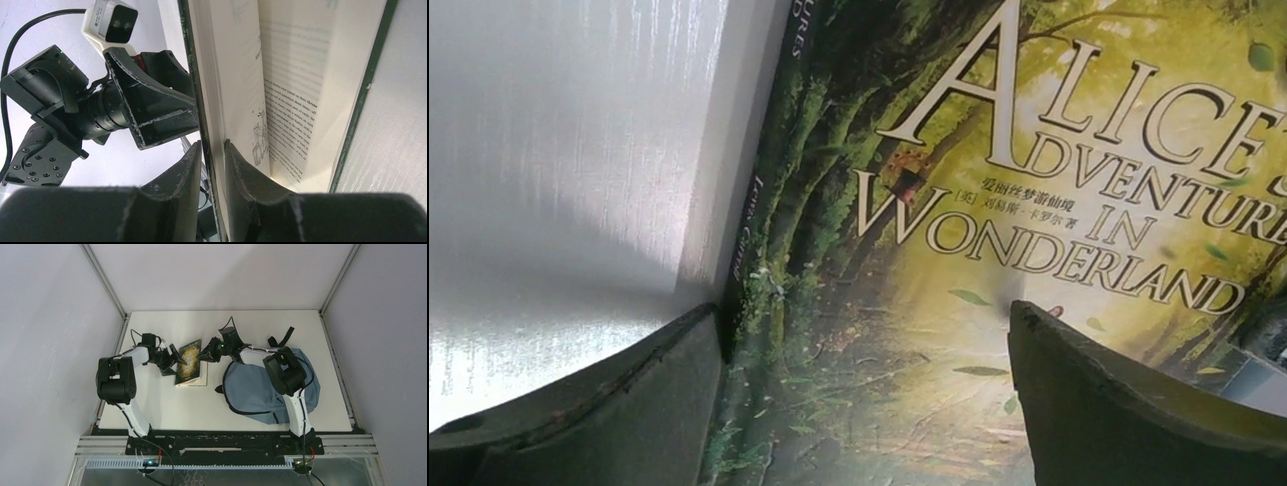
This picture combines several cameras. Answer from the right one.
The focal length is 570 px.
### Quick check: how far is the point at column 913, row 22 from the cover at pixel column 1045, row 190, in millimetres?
48

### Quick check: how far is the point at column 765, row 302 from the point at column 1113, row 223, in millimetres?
85

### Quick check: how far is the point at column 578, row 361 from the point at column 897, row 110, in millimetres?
92

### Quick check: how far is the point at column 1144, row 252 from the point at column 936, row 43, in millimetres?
77

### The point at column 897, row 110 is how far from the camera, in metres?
0.113

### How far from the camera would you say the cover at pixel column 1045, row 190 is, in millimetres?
126

